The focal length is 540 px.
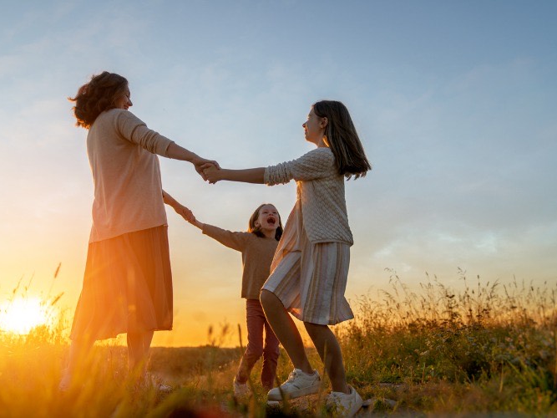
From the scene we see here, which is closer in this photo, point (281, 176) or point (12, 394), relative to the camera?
point (12, 394)

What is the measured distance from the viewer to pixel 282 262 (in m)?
4.16

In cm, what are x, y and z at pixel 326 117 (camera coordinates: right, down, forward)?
(38, -74, 434)

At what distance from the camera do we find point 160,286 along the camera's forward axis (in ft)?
13.4

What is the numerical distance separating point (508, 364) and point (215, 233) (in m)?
3.83

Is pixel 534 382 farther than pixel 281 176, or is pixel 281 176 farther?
pixel 281 176

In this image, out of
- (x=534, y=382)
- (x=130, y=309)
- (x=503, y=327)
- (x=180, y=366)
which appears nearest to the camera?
(x=534, y=382)

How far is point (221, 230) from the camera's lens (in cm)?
634

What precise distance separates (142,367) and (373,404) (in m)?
1.72

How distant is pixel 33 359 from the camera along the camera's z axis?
5.42 metres

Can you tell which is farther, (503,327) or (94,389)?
(503,327)

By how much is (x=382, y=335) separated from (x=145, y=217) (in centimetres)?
437

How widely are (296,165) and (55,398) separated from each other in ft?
7.42

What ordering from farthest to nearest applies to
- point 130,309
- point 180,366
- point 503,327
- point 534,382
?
point 180,366 → point 503,327 → point 130,309 → point 534,382

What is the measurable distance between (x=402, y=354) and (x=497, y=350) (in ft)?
10.5

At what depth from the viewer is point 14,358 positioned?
215 inches

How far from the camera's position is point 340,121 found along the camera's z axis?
4315mm

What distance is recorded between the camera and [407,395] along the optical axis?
4.29 m

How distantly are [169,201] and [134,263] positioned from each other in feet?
6.10

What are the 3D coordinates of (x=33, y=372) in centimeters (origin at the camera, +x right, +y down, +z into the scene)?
(-191, 128, 416)

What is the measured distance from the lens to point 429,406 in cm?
355

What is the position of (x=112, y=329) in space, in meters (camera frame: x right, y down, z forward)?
(-1.24, 0.90, 3.97)

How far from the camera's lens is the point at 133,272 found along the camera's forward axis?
398cm
